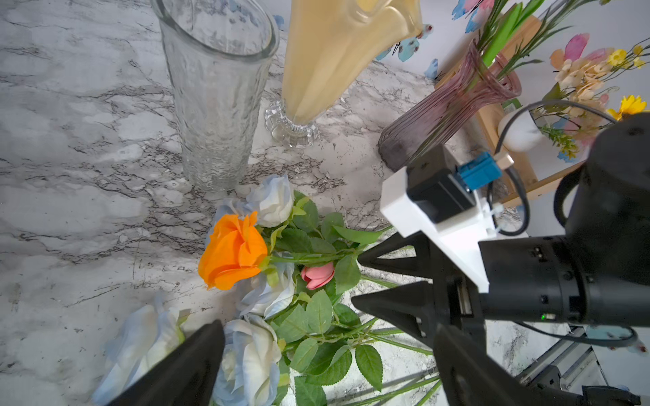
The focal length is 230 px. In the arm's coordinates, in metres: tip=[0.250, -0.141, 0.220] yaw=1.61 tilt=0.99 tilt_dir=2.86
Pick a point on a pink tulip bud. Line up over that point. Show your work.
Pink tulip bud: at (317, 275)
Spot straight below the gripper: (261, 330)
Gap right in the picture ≈ 0.048 m
Gap up in the picture ≈ 0.047 m
Picture right, in the arm's axes = (cos(yaw), sin(yaw)) = (cos(1.61), sin(1.61)) = (-0.039, 0.999)
Picture up, in the arm's axes = (-sin(yaw), cos(yaw)) = (-0.999, -0.039)
Move = gap right · picture right + gap up · picture up = 0.048 · (-0.039, 0.999) + 0.047 · (-0.999, -0.039) = (-0.049, 0.046) m
Target = tip + move = (0.250, -0.141) + (-0.049, 0.046) = (0.201, -0.095) m
Length of the move = √((-0.049)² + 0.046²) = 0.067 m
Lined up before moving (within 0.02 m)? 0.067 ≥ 0.02, so no
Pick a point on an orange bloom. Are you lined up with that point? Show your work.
Orange bloom: at (233, 257)
Spot straight below the gripper: (261, 330)
Gap right in the picture ≈ -0.037 m
Gap up in the picture ≈ 0.046 m
Picture right, in the arm's axes = (cos(yaw), sin(yaw)) = (cos(1.61), sin(1.61)) = (-0.039, 0.999)
Picture up, in the arm's axes = (-sin(yaw), cos(yaw)) = (-0.999, -0.039)
Move = gap right · picture right + gap up · picture up = -0.037 · (-0.039, 0.999) + 0.046 · (-0.999, -0.039) = (-0.045, -0.039) m
Target = tip + move = (0.250, -0.141) + (-0.045, -0.039) = (0.205, -0.180) m
Length of the move = √((-0.045)² + (-0.039)²) = 0.060 m
Lined up (within 0.02 m)? 0.060 ≥ 0.02, so no
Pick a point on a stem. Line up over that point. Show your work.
Stem: at (416, 385)
Spot straight below the gripper: (261, 330)
Gap right in the picture ≈ 0.231 m
Gap up in the picture ≈ -0.068 m
Picture right, in the arm's axes = (cos(yaw), sin(yaw)) = (cos(1.61), sin(1.61)) = (-0.039, 0.999)
Picture up, in the arm's axes = (-sin(yaw), cos(yaw)) = (-0.999, -0.039)
Move = gap right · picture right + gap up · picture up = 0.231 · (-0.039, 0.999) + (-0.068) · (-0.999, -0.039) = (0.059, 0.233) m
Target = tip + move = (0.250, -0.141) + (0.059, 0.233) = (0.309, 0.092) m
Length of the move = √(0.059² + 0.233²) = 0.240 m
Lined up before moving (within 0.02 m)? 0.240 ≥ 0.02, so no
